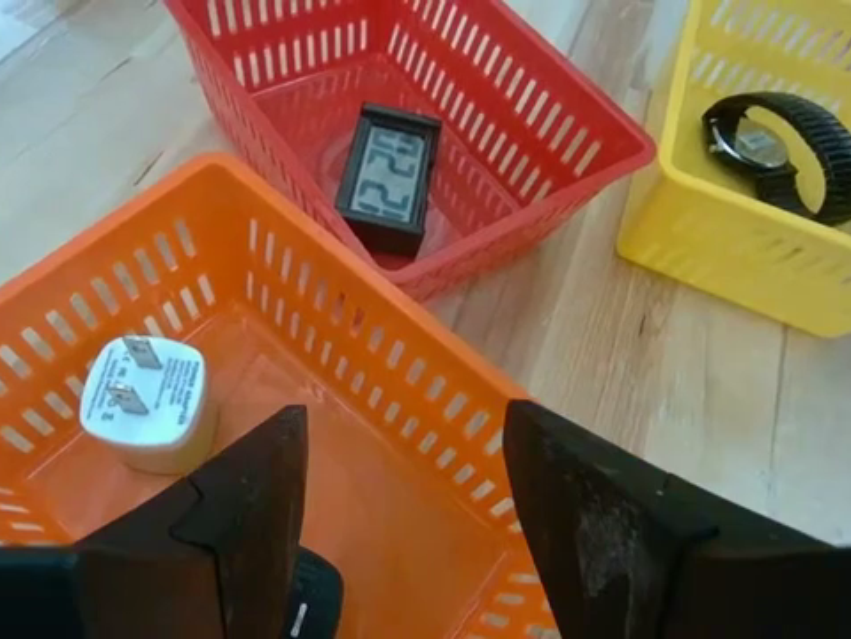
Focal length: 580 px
Where, right or left, would the black watch be in a left-right mirrored copy of the picture?
Answer: left
After the wrist spins the camera half a turn around its viewing axis, where would the black digital clock be relative to the black watch: left or right?
Answer: right
If someone at the camera is told to take the rightmost of the two, which do they pick, the black digital clock or the white plug?
Answer: the black digital clock
If only the left half of the picture were kept, would the part of the orange basket at pixel (4, 380) be cropped out?
Answer: no
